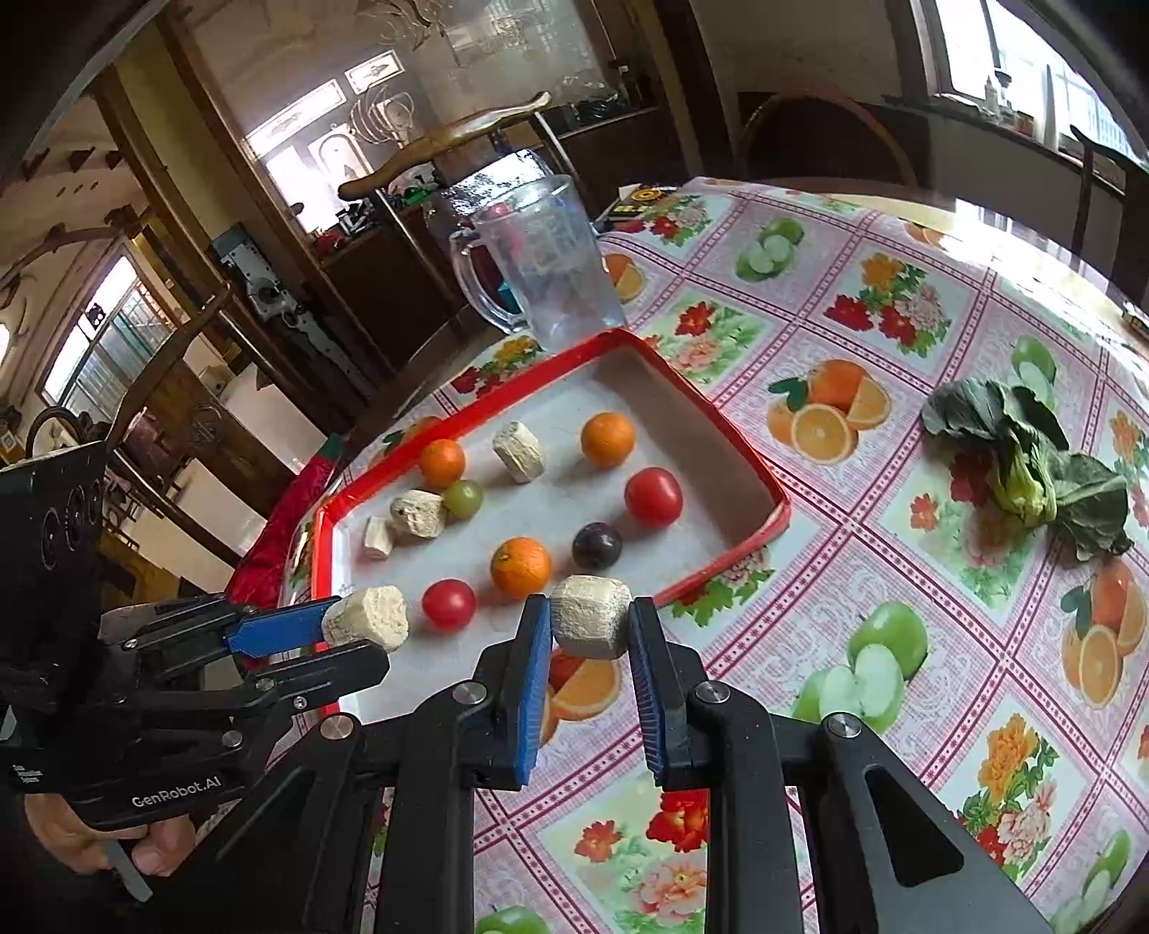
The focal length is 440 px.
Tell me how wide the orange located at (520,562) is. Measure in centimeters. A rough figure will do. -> 3
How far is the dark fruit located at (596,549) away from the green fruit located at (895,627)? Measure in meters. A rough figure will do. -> 0.17
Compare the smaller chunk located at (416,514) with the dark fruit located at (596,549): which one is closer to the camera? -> dark fruit
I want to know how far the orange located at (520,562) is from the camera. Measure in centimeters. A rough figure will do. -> 24
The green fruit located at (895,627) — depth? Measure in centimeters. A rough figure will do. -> 17
